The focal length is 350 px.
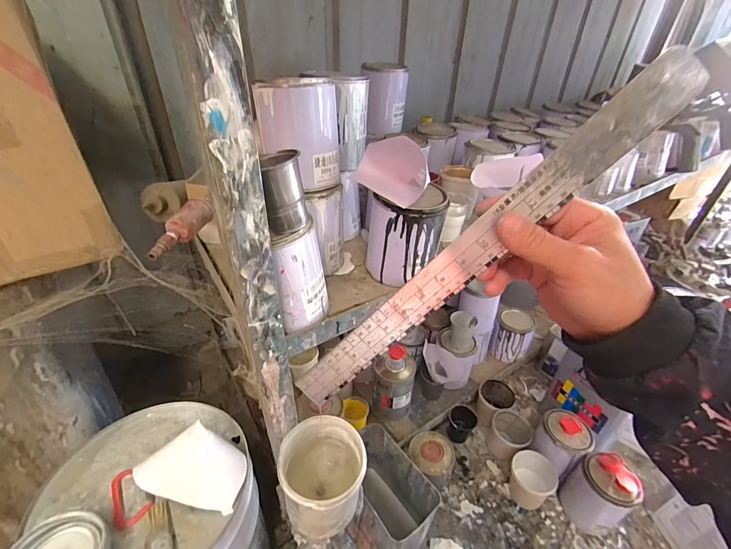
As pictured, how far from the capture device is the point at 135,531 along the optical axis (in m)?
0.43

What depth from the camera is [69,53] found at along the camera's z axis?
0.61 meters

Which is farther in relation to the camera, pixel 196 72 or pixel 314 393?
pixel 314 393

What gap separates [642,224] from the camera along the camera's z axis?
1.23m

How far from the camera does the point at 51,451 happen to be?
1.735ft

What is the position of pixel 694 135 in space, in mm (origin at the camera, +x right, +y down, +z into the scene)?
(763, -322, 812)

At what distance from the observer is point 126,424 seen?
550mm

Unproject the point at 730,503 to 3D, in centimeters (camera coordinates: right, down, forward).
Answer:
(23.2, 14.5, 22.2)

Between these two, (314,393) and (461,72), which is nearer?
(314,393)

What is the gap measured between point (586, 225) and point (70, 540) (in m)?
0.61

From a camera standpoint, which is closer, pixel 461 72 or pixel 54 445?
pixel 54 445

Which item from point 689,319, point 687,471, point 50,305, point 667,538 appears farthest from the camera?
point 667,538

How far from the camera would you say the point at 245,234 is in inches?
12.70

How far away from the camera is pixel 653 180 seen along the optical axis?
0.91 m

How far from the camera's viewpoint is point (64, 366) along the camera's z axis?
0.54m

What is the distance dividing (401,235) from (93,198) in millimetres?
388

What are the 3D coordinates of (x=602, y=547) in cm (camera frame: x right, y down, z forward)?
(47.8, 55.0, 70.7)

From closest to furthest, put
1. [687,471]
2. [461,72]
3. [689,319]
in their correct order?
[689,319] → [687,471] → [461,72]

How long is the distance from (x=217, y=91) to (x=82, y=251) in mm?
325

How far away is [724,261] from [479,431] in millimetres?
1181

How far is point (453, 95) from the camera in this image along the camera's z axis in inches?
44.14

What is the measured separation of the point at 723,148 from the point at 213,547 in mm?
1430

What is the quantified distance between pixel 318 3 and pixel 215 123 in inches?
28.19
